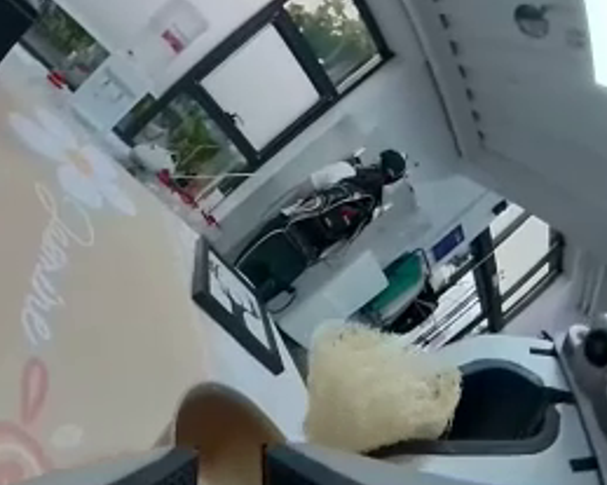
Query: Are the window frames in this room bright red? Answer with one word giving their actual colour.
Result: Black
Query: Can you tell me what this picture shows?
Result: A tilted view of a bright room with a flower-printed surface, a pale yellowish mesh scrubber by a black basin, a dark-framed item, and equipment and windows in the background.
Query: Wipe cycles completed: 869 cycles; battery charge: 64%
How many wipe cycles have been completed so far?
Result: 869 cycles
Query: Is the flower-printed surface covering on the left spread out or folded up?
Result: Spread out
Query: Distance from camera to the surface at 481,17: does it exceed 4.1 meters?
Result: no
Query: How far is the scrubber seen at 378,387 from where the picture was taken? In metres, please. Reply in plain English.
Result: The camera sees the scrubber seen at 378,387 at a depth of 0.12 meters.
